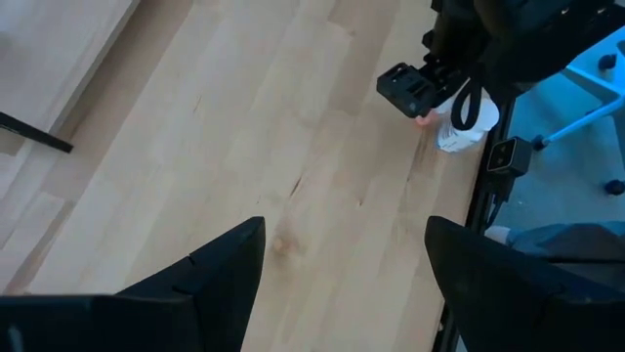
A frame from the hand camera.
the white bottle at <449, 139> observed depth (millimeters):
424
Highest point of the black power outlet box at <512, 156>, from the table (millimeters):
56
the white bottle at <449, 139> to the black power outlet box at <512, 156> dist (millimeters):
81
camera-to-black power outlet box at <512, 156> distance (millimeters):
408
